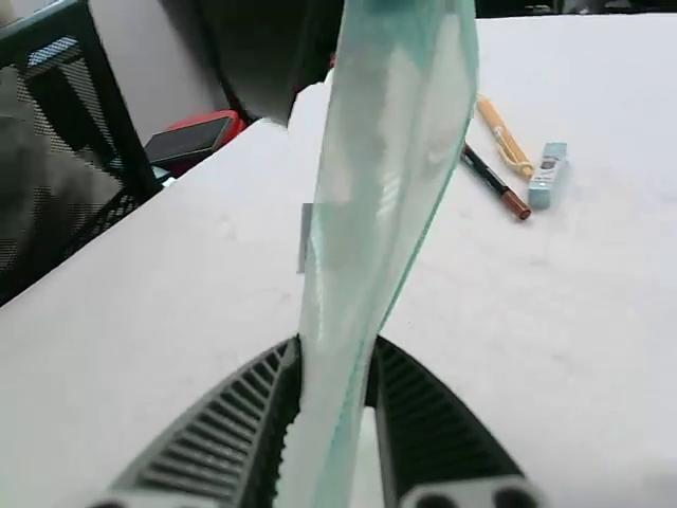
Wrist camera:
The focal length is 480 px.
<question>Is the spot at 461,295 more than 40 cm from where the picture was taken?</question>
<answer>No</answer>
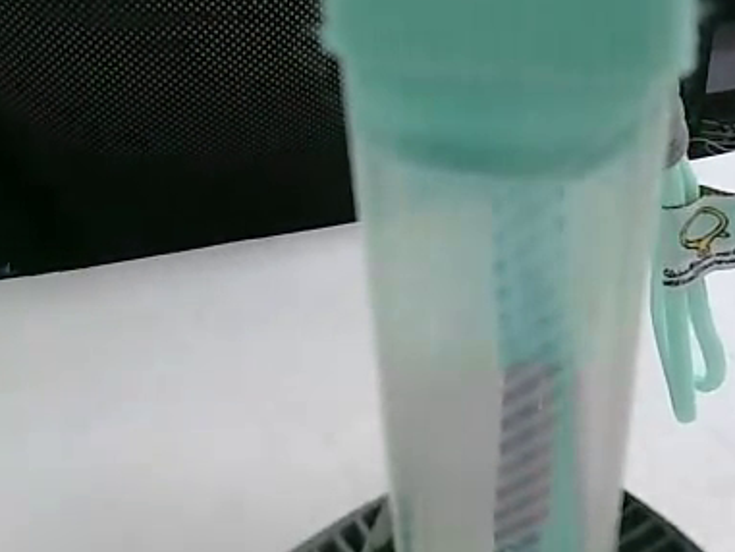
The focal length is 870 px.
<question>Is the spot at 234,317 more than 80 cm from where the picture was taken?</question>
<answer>No</answer>
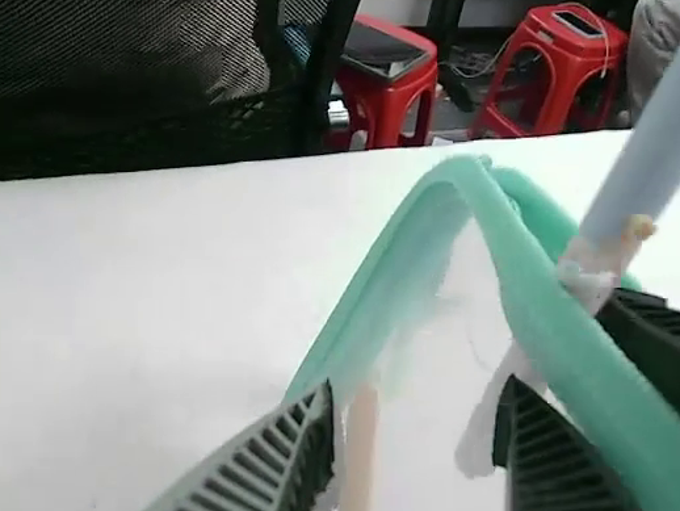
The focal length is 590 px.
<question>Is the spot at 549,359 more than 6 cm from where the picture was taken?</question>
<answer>Yes</answer>
